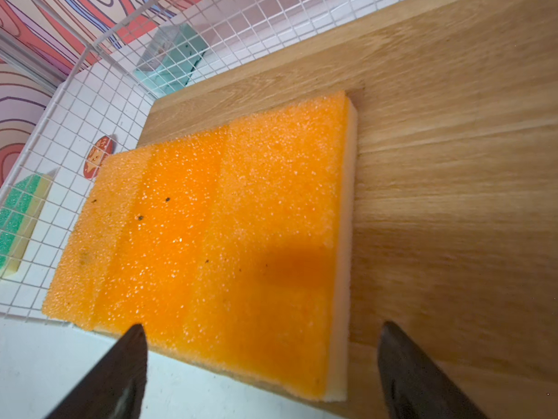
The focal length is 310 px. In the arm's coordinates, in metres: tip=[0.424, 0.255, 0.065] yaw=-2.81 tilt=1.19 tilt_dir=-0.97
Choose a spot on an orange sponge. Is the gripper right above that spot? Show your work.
Orange sponge: at (224, 265)
Spot straight below the gripper: (283, 348)
Gap right in the image ≈ -0.028 m
Gap up in the image ≈ 0.033 m
Image right, in the arm's axes = (cos(yaw), sin(yaw)) = (cos(-2.81), sin(-2.81)) = (-0.946, -0.326)
Image up, in the arm's axes = (-sin(yaw), cos(yaw)) = (0.326, -0.946)
Move = gap right * image right + gap up * image up = -0.028 * (-0.946, -0.326) + 0.033 * (0.326, -0.946) = (0.037, -0.022) m
Goal = tip + move = (0.424, 0.255) + (0.037, -0.022) = (0.461, 0.233) m
Length of the move = sqrt(0.037^2 + (-0.022)^2) = 0.043 m
Lined up (within 0.02 m)? 0.043 >= 0.02, so no
